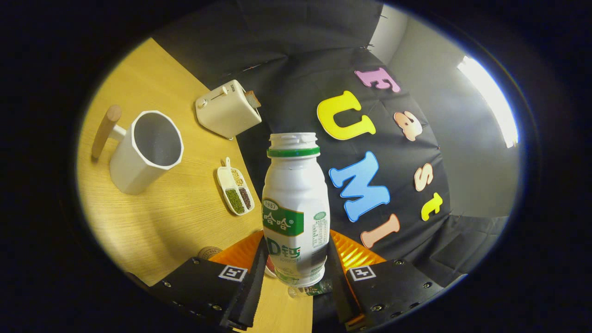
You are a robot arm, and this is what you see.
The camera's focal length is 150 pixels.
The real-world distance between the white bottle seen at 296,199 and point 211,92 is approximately 27.2 inches.
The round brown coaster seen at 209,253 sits 9.2 inches from the camera.
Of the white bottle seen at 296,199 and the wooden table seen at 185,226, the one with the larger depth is the wooden table.
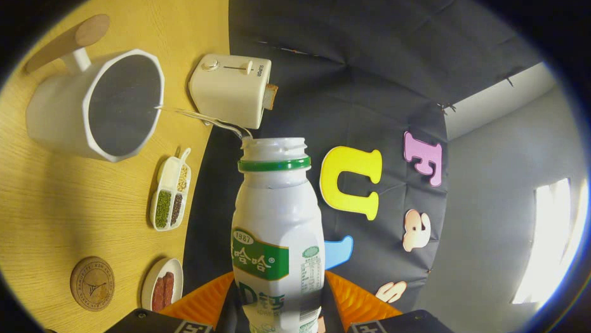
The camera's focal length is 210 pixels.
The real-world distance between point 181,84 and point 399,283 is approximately 53.1 inches.
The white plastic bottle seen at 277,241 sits 3.7 inches from the camera.
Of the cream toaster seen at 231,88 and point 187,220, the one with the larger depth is point 187,220.
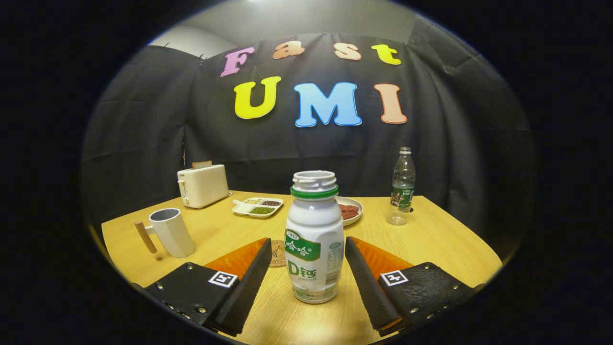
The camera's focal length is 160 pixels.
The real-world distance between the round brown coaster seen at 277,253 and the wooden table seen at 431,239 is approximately 14.3 inches.
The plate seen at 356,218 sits 15.9 inches from the camera.
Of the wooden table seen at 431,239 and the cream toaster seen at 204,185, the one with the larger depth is the cream toaster.
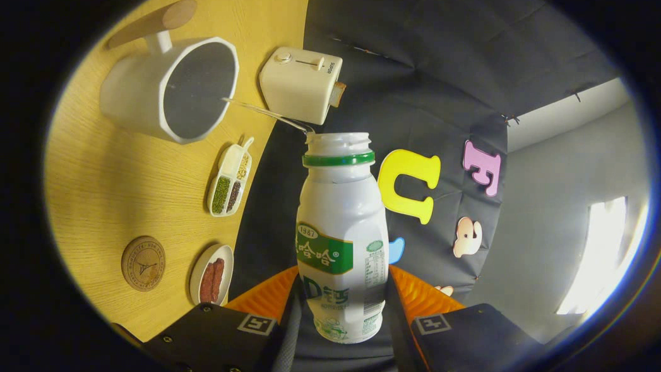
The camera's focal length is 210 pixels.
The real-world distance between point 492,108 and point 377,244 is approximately 71.3 inches.
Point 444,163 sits 39.5 inches from the camera.
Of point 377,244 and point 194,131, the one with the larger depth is point 194,131.
